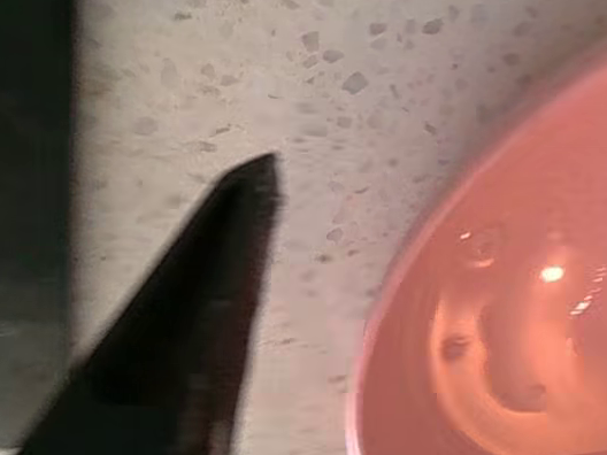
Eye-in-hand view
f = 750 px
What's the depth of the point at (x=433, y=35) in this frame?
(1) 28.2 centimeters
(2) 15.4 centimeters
(2)
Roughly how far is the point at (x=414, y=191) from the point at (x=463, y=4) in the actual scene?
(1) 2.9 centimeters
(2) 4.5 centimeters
(2)
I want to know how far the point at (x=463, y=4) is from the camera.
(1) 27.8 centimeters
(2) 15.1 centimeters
(2)
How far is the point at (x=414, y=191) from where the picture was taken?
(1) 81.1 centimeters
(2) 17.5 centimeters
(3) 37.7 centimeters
(2)
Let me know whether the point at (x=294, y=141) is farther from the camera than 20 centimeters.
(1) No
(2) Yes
(1)
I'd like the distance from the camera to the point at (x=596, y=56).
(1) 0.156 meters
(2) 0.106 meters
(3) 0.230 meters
(1)
